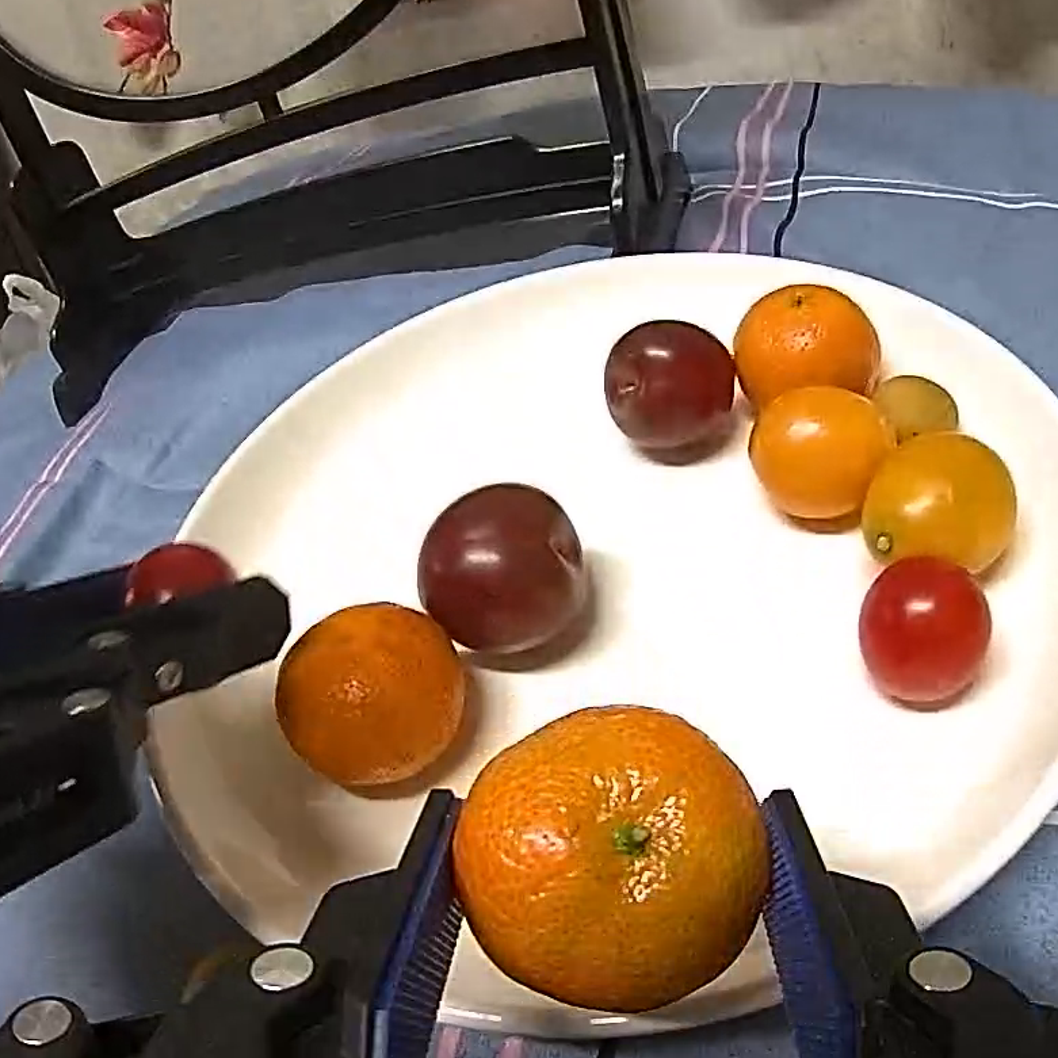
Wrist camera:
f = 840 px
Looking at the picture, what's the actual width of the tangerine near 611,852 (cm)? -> 4.0 centimeters.
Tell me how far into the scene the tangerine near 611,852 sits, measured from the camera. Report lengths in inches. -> 3.8 inches.
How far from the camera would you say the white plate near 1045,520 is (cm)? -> 18.9 centimeters.
